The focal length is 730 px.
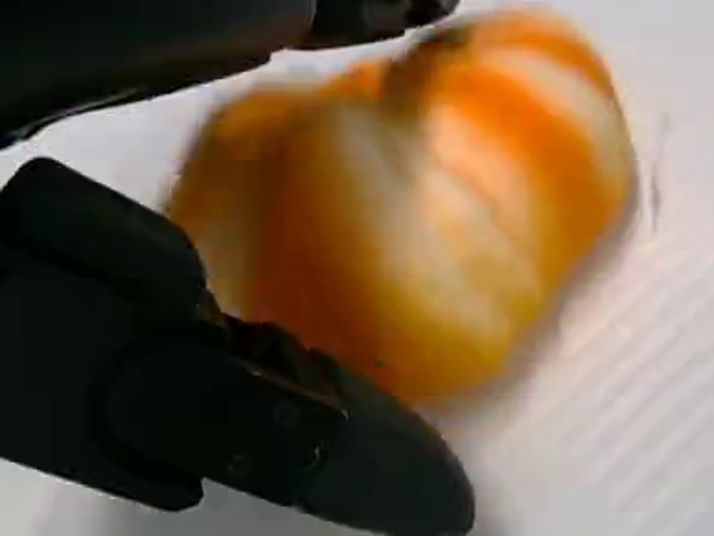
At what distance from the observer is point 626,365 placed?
14.6cm

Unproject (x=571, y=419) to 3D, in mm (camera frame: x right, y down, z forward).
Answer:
(42, 29, 145)

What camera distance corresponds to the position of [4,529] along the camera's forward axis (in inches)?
7.46

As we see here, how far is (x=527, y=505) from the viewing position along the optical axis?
139mm

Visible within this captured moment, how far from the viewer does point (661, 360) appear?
0.471 ft

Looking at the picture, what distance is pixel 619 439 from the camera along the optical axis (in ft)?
0.455

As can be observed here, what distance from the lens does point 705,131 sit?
0.166 meters

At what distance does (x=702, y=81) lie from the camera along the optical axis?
6.82 inches

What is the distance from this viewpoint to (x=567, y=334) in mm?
154

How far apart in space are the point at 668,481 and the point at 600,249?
0.051m

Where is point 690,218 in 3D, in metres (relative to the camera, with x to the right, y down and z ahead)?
(0.071, -0.011, 0.156)

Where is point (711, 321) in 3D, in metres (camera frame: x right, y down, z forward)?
(0.068, 0.010, 0.143)

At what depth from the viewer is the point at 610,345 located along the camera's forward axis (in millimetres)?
149
